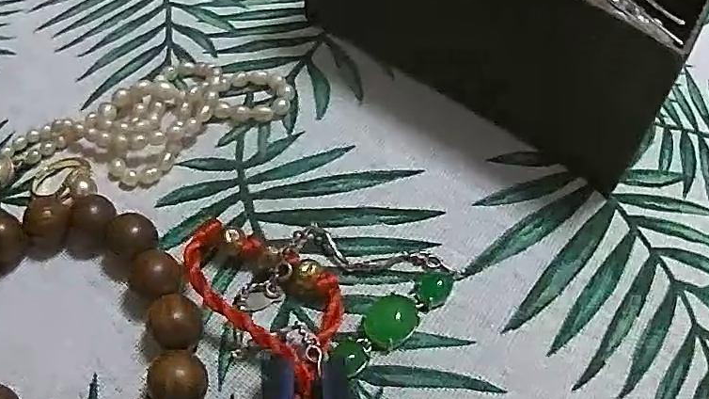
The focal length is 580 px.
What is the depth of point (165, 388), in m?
0.120
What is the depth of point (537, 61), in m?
0.149
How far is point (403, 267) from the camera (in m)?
0.149
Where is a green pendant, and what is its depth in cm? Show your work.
Location: (390, 322)
Opposite edges: (367, 340), (410, 302)
Size in the image = sqrt((410 - 367)^2 + (340 - 302)^2) = 57 px
Actual size ≈ 1.5 cm
Distance = focal length * actual size / size in the image = 580 * 1.5 / 57 = 15.3 cm
